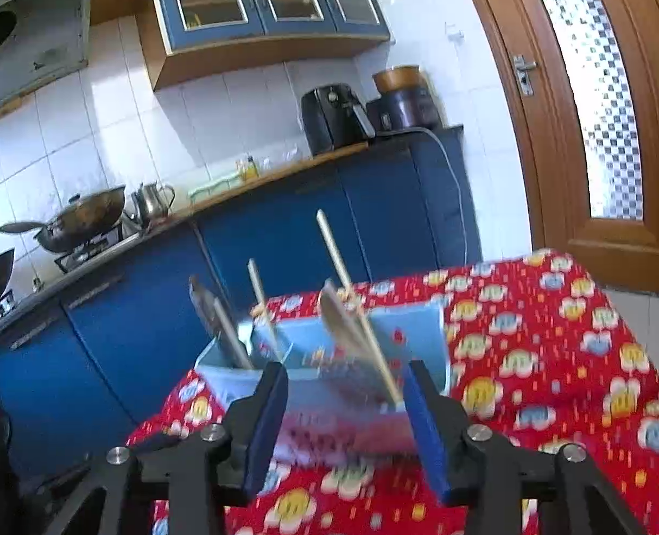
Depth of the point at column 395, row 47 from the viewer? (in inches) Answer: 55.1 inches
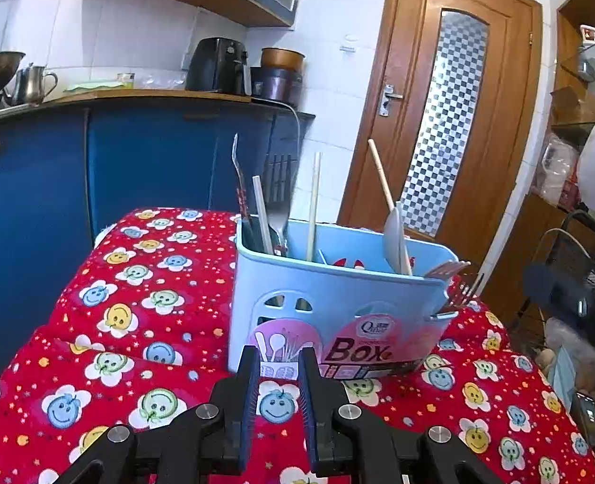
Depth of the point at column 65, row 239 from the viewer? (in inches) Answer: 19.9 inches
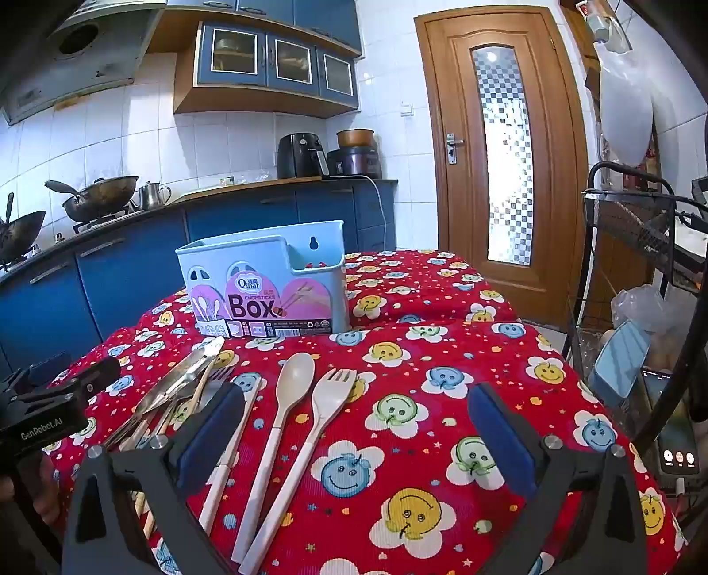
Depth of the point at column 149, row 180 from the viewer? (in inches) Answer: 34.9 inches
